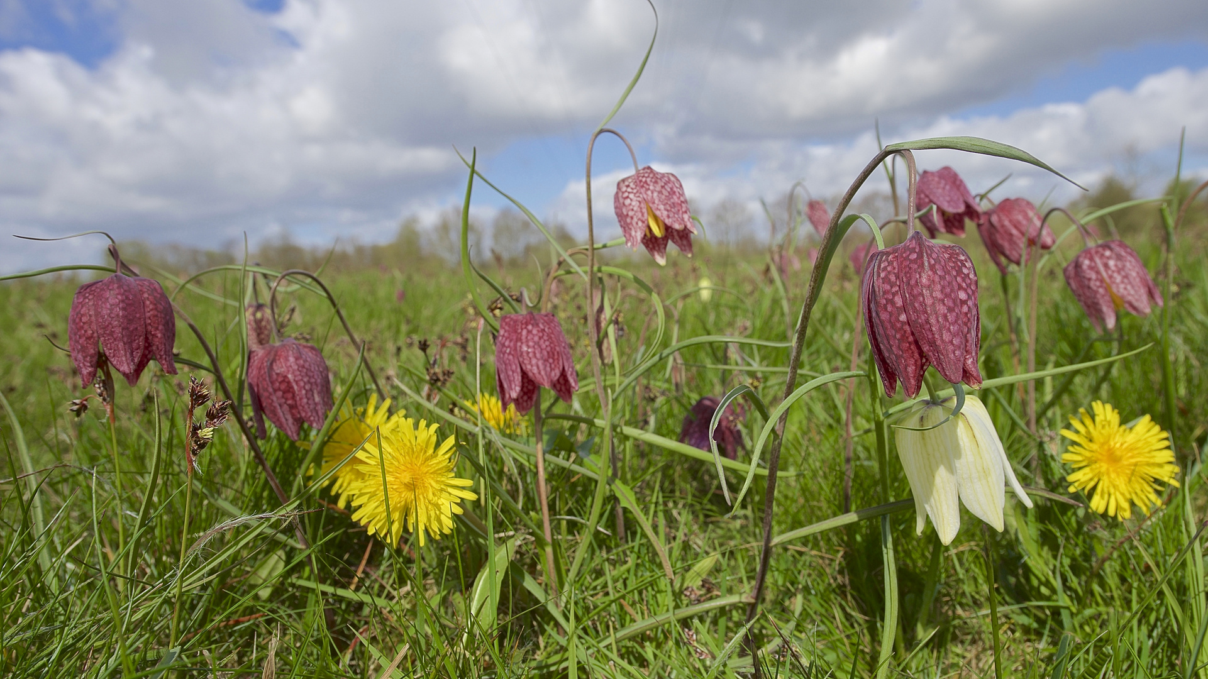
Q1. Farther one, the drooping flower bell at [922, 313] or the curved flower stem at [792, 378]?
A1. Looks like the curved flower stem.

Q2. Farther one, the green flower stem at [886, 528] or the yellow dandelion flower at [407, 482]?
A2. Looks like the yellow dandelion flower.

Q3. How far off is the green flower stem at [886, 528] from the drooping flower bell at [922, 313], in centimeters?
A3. Roughly 6.4 centimeters in a straight line.

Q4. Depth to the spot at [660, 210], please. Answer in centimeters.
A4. It's about 25.0 centimeters away.

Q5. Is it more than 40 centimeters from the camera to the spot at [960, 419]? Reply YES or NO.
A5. NO

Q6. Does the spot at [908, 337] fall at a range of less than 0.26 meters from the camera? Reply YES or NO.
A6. YES

